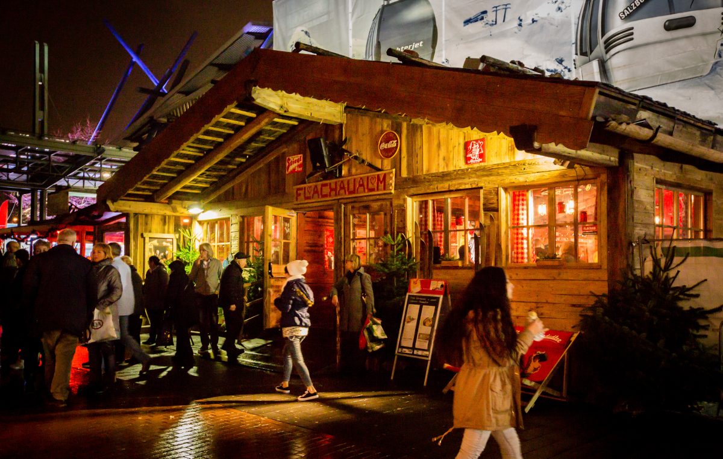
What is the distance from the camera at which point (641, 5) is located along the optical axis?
33.0ft

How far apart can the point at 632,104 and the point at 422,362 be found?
4.74m

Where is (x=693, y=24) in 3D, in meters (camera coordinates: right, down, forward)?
(5.52, -3.40, 9.48)

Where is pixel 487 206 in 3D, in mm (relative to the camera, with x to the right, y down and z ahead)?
(2059, -370, 9359)

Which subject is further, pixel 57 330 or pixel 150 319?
pixel 150 319

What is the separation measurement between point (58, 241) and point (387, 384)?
4.91 meters

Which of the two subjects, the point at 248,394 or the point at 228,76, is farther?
the point at 228,76

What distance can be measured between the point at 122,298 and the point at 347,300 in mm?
3381

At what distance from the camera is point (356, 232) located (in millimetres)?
12750

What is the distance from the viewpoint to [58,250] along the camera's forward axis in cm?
716

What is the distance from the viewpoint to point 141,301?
10.1 meters

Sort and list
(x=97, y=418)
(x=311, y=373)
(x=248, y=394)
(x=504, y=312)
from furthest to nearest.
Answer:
1. (x=311, y=373)
2. (x=248, y=394)
3. (x=97, y=418)
4. (x=504, y=312)

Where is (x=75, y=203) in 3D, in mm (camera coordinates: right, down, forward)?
(-16825, -1539, 33531)

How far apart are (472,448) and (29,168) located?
91.0 feet

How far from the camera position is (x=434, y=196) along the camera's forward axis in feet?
33.8

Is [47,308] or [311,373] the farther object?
[311,373]

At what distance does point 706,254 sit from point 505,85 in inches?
133

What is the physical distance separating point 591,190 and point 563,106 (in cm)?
284

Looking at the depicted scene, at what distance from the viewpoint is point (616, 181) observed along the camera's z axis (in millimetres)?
7602

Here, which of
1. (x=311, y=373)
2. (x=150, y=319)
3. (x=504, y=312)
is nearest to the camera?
(x=504, y=312)

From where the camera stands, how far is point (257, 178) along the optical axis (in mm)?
14086

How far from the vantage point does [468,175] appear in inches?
381

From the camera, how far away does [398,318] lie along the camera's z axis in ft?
30.9
